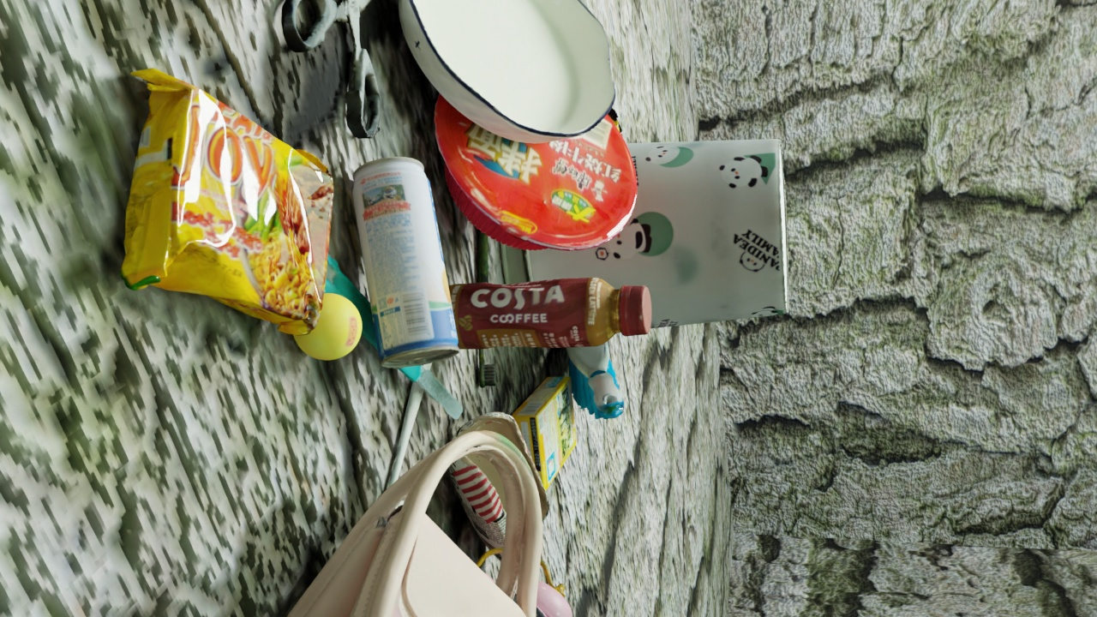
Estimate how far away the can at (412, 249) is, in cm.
53.0
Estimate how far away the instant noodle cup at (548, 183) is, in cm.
68.9
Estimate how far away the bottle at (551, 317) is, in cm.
65.5
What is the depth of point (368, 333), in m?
0.558
